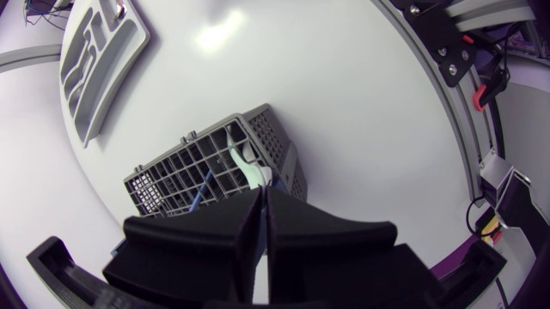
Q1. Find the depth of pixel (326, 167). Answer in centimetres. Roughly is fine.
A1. 28 cm

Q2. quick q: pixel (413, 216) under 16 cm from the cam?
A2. no

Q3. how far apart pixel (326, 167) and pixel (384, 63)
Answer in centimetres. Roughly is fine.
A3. 17 cm

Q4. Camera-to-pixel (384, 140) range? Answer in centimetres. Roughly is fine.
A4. 25 cm

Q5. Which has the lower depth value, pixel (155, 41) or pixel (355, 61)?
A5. pixel (355, 61)

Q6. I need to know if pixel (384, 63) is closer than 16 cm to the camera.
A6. no

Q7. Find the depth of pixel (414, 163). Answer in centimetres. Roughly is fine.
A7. 24 cm

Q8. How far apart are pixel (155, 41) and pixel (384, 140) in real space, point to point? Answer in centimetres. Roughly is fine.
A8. 41 cm

